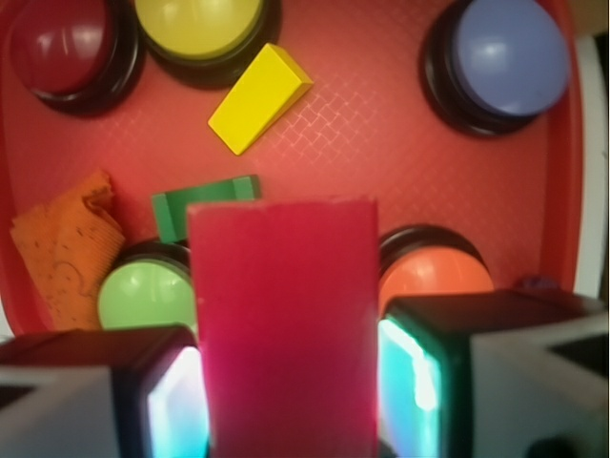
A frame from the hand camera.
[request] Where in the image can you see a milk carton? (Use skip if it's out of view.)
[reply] skip
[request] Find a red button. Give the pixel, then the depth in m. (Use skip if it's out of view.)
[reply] (60,43), 0.163 metres
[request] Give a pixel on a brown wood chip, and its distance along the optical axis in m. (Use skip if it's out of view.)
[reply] skip
